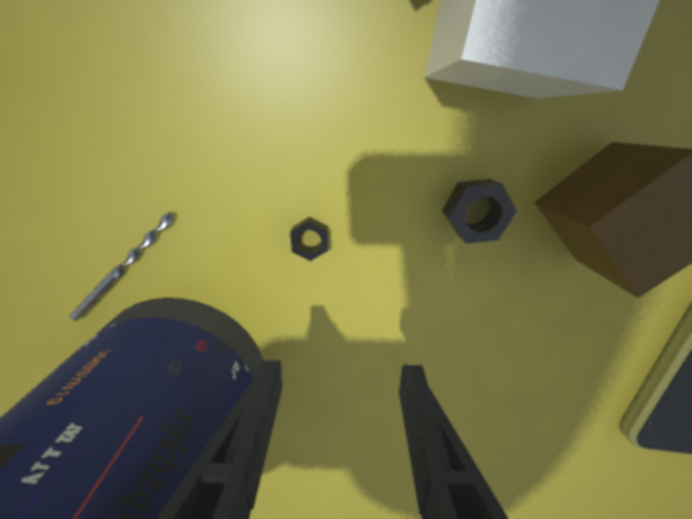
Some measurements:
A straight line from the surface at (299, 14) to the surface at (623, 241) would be 11.3 centimetres long.
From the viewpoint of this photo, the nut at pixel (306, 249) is 12.7 centimetres away.
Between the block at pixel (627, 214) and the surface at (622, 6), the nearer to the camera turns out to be the surface at (622, 6).
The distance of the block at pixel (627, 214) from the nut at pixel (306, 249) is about 9.6 centimetres.
